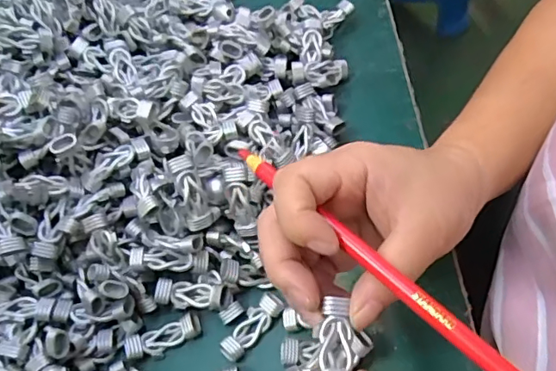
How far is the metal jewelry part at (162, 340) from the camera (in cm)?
32.3
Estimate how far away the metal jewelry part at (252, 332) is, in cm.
32.2
